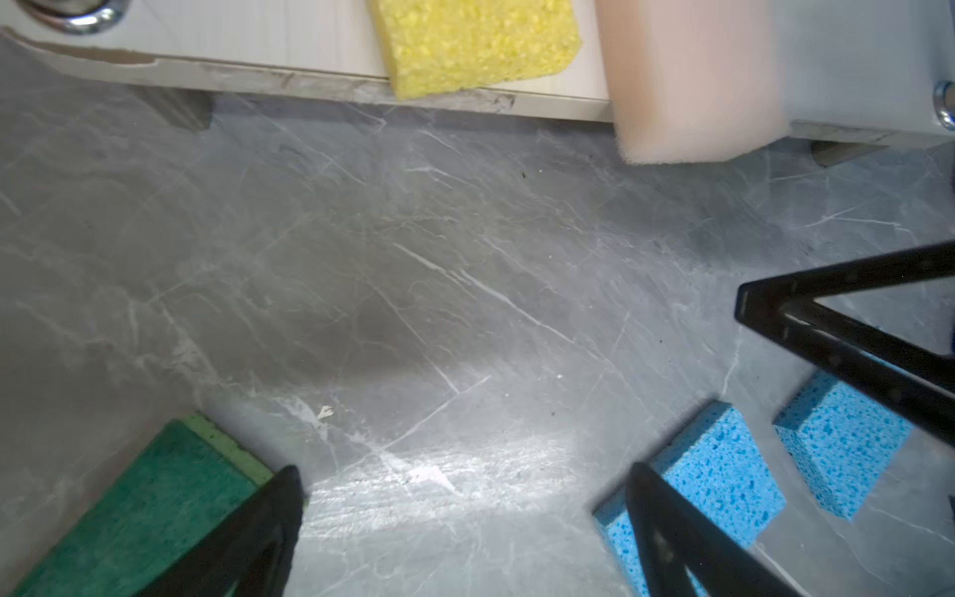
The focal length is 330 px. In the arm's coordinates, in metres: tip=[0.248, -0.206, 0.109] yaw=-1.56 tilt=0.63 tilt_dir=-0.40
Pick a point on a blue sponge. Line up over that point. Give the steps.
Blue sponge: at (843, 436)
Going straight down, the gripper lands at: (420, 409)
Offset right in the image ≈ 0.303 m
Offset up in the image ≈ -0.032 m
Image right, in the arm's axes = (cos(yaw), sin(yaw)) = (cos(-1.56), sin(-1.56)) = (0.011, -1.000)
Image up, in the arm's axes = (-sin(yaw), cos(yaw)) = (1.000, 0.011)
Move = offset right * image right + offset up * image up = 0.303 * (0.011, -1.000) + (-0.032) * (1.000, 0.011) = (-0.029, -0.303) m
New position = tip + move = (0.248, -0.206) + (-0.029, -0.303) = (0.219, -0.509) m
Length of the move = sqrt((-0.029)^2 + (-0.303)^2) = 0.304 m
Lined up before the move (within 0.02 m)? 0.304 >= 0.02, so no
